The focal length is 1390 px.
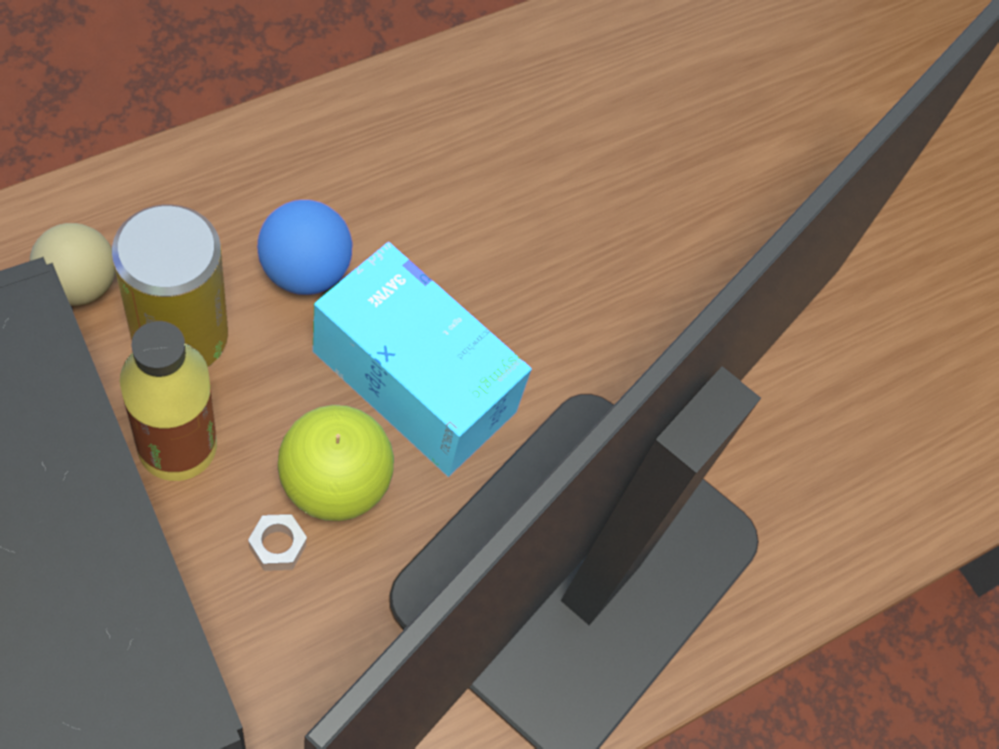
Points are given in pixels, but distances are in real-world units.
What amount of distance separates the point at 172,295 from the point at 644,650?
376 millimetres

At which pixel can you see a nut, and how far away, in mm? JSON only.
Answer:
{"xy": [277, 526], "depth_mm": 906}

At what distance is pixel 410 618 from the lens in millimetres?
892

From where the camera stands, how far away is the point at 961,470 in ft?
3.296

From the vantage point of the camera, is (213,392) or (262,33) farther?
(262,33)

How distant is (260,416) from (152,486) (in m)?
0.086

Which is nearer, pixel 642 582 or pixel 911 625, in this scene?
pixel 642 582

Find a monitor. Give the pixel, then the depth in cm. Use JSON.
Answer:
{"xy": [623, 495], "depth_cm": 73.8}

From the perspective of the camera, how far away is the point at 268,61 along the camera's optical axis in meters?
1.831

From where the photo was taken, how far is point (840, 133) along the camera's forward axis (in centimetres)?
112.5

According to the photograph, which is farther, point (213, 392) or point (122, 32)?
point (122, 32)

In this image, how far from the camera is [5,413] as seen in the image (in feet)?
2.498

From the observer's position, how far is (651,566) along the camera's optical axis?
3.052 feet

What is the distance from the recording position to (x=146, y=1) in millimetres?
1848

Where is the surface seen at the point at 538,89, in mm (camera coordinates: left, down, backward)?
(-31, -227, -1104)

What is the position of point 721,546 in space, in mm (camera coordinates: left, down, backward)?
(-151, 117, -943)

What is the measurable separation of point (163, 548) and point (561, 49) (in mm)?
572

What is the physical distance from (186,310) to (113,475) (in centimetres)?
15.2

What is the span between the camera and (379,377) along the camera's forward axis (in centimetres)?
91.8
